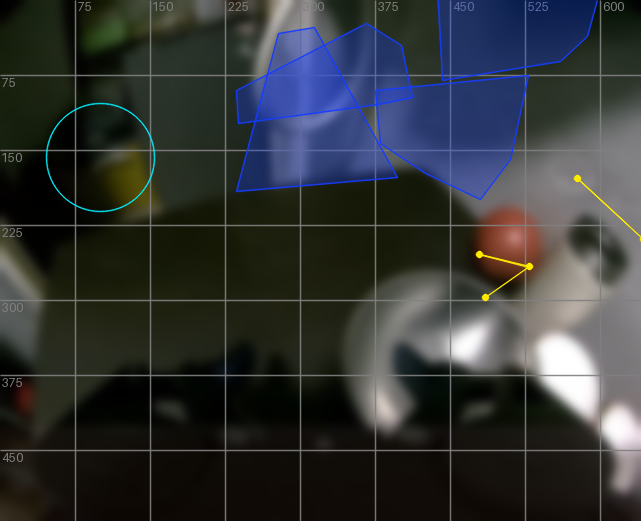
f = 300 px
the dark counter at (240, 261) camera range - 24.8 cm
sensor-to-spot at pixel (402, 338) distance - 18.0 cm
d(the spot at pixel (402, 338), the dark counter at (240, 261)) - 14.7 cm
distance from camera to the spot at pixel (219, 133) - 79.0 cm
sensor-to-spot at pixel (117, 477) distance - 3.7 cm
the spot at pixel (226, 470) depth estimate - 4.7 cm
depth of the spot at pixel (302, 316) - 22.0 cm
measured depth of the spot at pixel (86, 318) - 19.6 cm
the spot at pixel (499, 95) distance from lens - 22.7 cm
